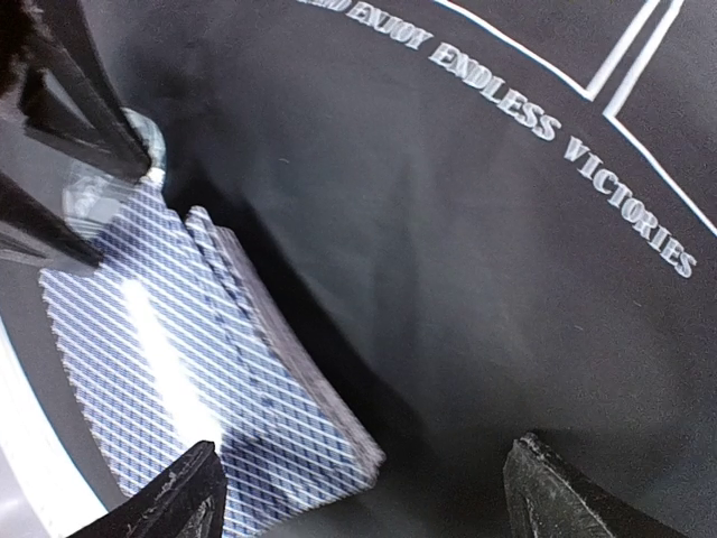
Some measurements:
Give me the depth of the spot at (x=136, y=55). -> 13.8 cm or so.
Estimate depth: the spot at (x=426, y=353). -> Depth: 10.0 cm.
Camera-to-spot at (x=170, y=424) range? -> Depth: 9.3 cm.
Measure how much further back the spot at (x=305, y=54) is relative to the spot at (x=586, y=37). -> Depth difference is 2.4 cm.
Any idea how far the spot at (x=586, y=37) is from the spot at (x=564, y=170)? -> Around 4.7 cm.
Estimate depth: the spot at (x=634, y=484). -> Its depth is about 8.1 cm.
How far away does the spot at (x=564, y=170) sit from the point where this was shot? -> The spot at (x=564, y=170) sits about 9.1 cm away.
distance the spot at (x=136, y=55) and the spot at (x=305, y=54) -> The distance is about 9.4 cm.
